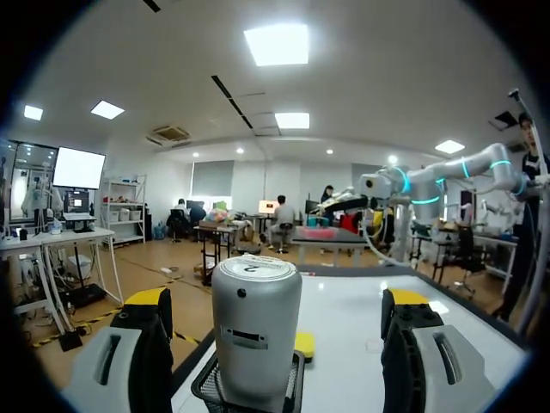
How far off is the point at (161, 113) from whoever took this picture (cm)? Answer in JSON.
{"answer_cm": 235.3}
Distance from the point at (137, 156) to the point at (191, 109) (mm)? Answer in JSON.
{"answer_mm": 2456}
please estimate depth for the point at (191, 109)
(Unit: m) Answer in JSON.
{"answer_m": 2.456}
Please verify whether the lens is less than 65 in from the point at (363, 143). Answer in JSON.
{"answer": false}
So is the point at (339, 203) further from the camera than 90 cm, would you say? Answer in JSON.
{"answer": false}
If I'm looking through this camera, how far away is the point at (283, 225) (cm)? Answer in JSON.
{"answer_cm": 408.2}
